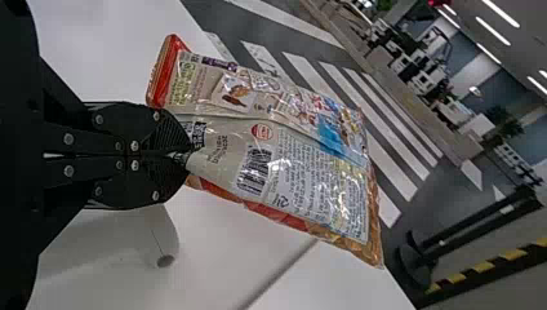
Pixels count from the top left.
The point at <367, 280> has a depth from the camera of 1.4 feet.
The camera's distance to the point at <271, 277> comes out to 1.2 feet.
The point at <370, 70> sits 20.0 feet from the camera.
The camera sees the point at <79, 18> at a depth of 1.5 feet.
